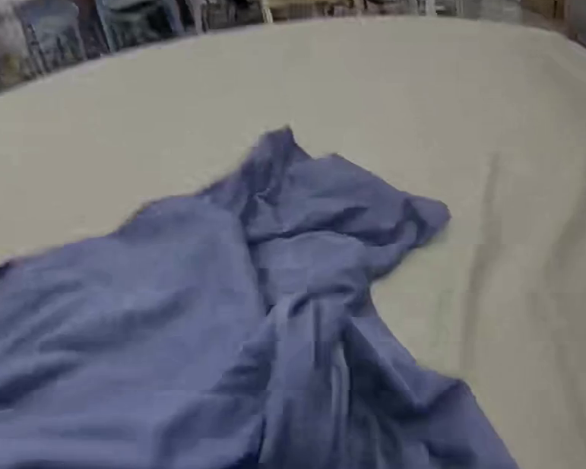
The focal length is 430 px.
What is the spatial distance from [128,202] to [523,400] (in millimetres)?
347

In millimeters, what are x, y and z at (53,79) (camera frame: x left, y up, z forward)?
(586, 432, 973)

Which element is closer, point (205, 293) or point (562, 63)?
point (205, 293)

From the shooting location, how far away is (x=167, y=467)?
16.6 centimetres

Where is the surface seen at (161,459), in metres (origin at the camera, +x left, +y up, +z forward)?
(0.058, -0.099, 0.168)

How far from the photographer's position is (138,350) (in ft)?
0.741

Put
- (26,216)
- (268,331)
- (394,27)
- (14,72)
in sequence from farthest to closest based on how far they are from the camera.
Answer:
(14,72)
(394,27)
(26,216)
(268,331)

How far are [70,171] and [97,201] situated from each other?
109 millimetres

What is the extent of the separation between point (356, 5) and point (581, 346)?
2.681 meters

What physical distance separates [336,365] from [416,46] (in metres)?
0.674

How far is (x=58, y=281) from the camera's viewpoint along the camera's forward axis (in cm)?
29.2

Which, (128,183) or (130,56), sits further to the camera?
(130,56)

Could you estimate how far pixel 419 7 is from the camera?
3.563m

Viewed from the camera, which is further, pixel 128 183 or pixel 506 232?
pixel 128 183

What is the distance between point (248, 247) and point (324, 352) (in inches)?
3.84

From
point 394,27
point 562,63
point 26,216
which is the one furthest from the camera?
point 394,27

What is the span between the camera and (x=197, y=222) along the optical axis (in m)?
0.302

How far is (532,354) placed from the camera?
0.215 meters

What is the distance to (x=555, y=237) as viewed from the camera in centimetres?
29.0

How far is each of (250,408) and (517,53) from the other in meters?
0.776

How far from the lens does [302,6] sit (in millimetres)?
2519

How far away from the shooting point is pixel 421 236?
0.967 ft

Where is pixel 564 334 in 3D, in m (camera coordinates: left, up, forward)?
(-0.163, -0.049, 0.223)
